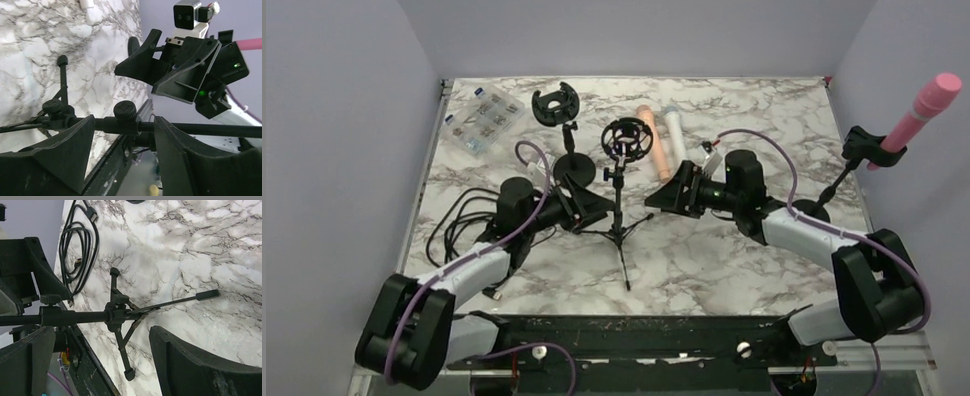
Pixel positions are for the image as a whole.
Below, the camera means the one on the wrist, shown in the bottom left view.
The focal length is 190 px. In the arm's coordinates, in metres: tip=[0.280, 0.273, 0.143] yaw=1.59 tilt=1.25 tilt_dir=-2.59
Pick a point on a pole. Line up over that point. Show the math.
Pole: pixel (84, 317)
Going straight down, the gripper lands at: (197, 326)
Offset right in the picture ~ -0.081 m
Offset up in the picture ~ 0.013 m
Picture right, in the arm's axes = (cos(yaw), sin(yaw)) = (cos(1.59), sin(1.59)) = (-0.019, 1.000)
Picture up, in the arm's axes = (-sin(yaw), cos(yaw)) = (-1.000, -0.019)
Move = offset right * picture right + offset up * picture up = -0.081 * (-0.019, 1.000) + 0.013 * (-1.000, -0.019) = (-0.011, -0.081) m
Target = tip + move = (0.280, 0.273) + (-0.011, -0.081) = (0.269, 0.192) m
Distance to move = sqrt((-0.011)**2 + (-0.081)**2) = 0.082 m
Lined up already (within 0.02 m)? 0.082 >= 0.02, so no
